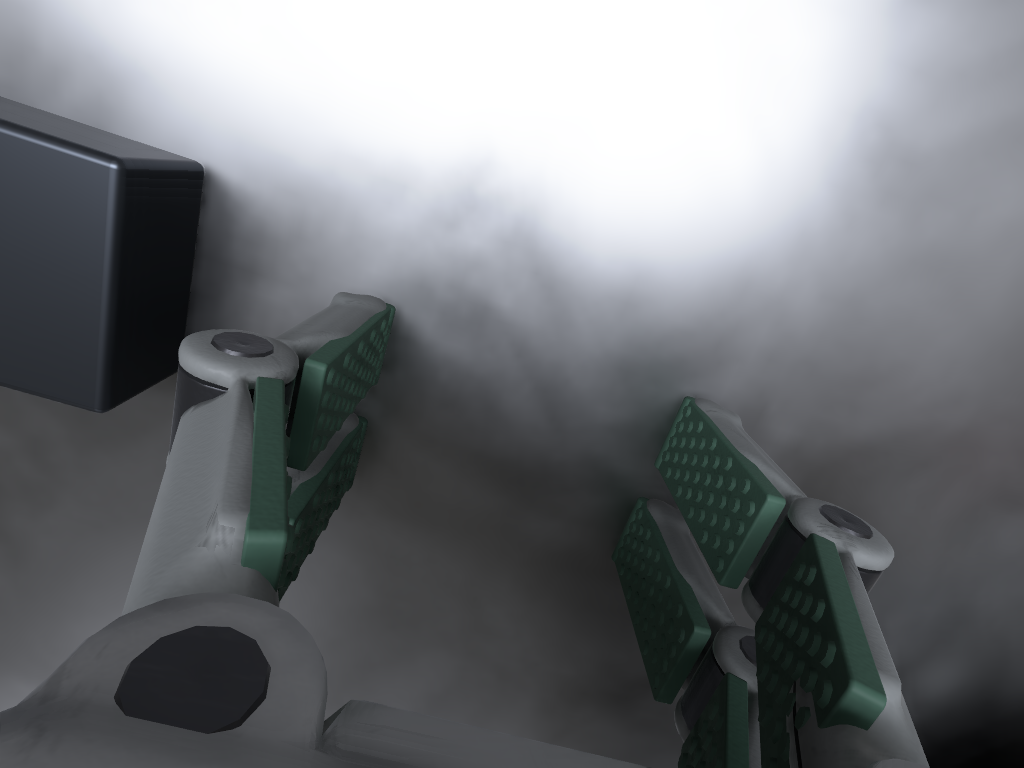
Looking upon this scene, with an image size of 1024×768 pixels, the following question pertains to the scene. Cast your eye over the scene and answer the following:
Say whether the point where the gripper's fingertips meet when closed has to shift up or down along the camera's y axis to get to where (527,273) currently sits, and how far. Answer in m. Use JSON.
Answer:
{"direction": "up", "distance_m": 0.045}

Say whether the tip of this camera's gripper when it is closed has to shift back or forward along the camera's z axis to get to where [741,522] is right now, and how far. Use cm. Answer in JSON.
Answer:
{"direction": "back", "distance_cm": 3.0}

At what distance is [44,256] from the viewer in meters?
0.098

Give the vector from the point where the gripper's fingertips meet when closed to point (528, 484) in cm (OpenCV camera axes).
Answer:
(0.4, 0.7, 1.8)

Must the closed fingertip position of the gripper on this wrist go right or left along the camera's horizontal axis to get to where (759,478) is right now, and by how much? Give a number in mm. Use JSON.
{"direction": "right", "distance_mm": 44}

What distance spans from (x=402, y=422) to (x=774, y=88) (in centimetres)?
11.1

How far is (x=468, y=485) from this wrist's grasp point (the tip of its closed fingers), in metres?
0.023

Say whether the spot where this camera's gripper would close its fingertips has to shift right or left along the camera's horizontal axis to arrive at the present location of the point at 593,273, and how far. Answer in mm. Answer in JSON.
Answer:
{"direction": "right", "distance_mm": 19}

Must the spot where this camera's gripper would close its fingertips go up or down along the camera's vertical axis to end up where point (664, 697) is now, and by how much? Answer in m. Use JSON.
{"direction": "down", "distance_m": 0.043}

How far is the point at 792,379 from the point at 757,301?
22 millimetres

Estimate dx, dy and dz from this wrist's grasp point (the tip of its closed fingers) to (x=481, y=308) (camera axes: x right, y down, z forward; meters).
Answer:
(-0.007, -0.037, 0.001)

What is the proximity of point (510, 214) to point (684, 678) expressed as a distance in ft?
0.333

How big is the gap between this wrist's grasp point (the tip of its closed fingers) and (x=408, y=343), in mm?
38

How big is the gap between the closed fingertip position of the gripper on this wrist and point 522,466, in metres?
0.016

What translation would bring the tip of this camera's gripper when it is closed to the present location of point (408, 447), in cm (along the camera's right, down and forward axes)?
(-2.7, -0.3, 1.4)

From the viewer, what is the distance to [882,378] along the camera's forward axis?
134mm

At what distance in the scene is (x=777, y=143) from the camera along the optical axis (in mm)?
116

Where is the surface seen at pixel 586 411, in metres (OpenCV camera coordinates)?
(0.019, 0.007, 0.138)

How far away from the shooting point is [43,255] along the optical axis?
0.098 m

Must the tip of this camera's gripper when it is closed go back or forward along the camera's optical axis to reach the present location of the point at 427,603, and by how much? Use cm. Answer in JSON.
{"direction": "forward", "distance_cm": 3.2}
